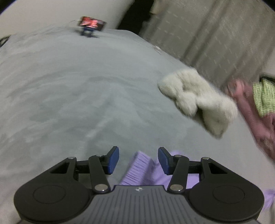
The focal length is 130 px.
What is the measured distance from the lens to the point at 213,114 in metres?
0.326

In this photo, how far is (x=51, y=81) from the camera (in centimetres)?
21.0

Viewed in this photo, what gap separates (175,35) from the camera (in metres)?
1.780

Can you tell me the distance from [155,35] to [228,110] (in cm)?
215.5

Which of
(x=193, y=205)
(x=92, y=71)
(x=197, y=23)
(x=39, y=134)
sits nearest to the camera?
(x=193, y=205)

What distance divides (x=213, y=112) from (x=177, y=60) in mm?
981

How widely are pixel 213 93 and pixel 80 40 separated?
1.976 ft

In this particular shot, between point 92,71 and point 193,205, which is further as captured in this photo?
point 92,71

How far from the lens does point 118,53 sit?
49.3cm

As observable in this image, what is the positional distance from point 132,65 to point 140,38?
959mm

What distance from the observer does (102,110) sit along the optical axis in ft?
0.704

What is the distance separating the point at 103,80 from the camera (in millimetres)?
285

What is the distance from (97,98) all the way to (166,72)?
0.434m

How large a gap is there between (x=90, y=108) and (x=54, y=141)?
0.087m

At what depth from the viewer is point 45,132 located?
0.457 ft

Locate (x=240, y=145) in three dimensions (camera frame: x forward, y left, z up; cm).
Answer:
(40.6, -43.4, -11.3)

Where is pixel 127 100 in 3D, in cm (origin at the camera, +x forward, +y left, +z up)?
(26.8, 2.3, 3.8)

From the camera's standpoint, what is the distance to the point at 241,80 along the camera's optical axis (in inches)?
59.98

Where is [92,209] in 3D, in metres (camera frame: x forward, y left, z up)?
(0.042, 0.020, -0.039)

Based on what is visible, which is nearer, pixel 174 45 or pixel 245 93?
pixel 245 93

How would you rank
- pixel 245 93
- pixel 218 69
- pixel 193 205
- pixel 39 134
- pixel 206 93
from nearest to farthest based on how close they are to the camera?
1. pixel 193 205
2. pixel 39 134
3. pixel 206 93
4. pixel 245 93
5. pixel 218 69

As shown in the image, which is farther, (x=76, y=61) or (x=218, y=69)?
(x=218, y=69)

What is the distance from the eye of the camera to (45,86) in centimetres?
19.3
